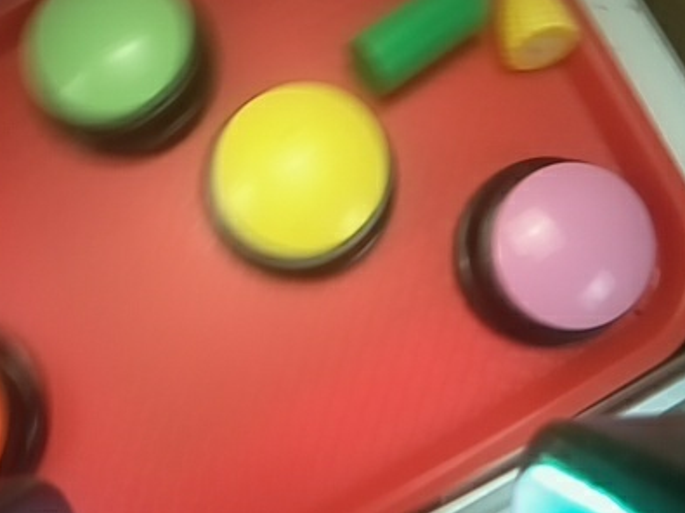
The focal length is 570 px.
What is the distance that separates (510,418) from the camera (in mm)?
267

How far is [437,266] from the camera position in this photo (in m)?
0.280

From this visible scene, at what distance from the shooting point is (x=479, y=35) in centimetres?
29.0

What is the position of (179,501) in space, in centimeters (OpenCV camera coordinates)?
(-7.7, 11.6, 25.8)

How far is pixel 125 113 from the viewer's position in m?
0.248

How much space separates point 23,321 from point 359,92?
19.7 centimetres

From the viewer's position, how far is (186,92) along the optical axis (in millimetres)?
262

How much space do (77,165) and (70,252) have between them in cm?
4.3

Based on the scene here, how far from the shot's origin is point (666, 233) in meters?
0.277

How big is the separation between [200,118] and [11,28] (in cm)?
10.6

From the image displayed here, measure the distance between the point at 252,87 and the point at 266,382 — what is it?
14.2 centimetres

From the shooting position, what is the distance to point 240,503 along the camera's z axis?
10.22 inches

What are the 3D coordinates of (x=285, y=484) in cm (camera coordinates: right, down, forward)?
(-2.7, 10.8, 26.2)

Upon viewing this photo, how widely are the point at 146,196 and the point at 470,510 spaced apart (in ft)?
0.703

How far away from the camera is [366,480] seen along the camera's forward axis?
26.5 centimetres

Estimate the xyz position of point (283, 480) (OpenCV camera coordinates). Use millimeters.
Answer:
(-28, 106, 263)

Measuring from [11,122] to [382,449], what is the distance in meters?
0.244

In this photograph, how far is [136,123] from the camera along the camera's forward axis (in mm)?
254
